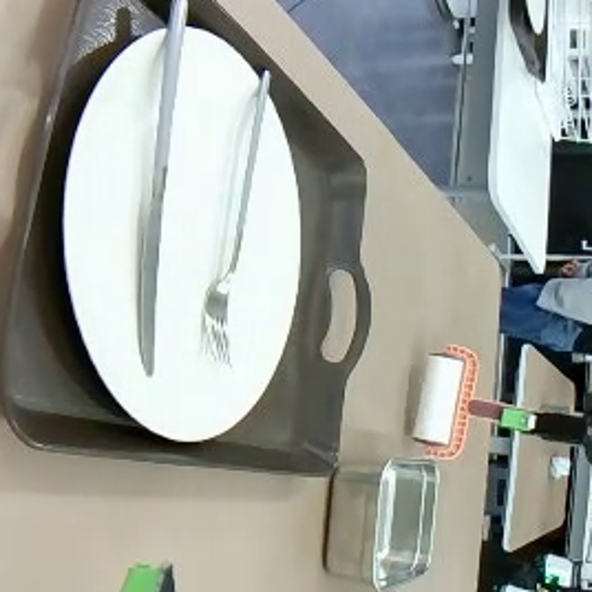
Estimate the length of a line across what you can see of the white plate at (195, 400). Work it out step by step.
Physical span ~ 24.0 cm
Edge pixels: (182, 49), (182, 440)
Apparent span = 440 - 49 = 391 px
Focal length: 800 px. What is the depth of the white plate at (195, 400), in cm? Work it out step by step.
Distance = focal length * physical span / apparent span = 800 * 24.0 / 391 = 49.1 cm
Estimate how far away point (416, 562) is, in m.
0.854
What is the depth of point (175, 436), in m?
0.467
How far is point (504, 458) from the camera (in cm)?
225.4
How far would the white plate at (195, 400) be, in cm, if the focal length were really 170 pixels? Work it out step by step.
Distance = focal length * physical span / apparent span = 170 * 24.0 / 391 = 10.4 cm
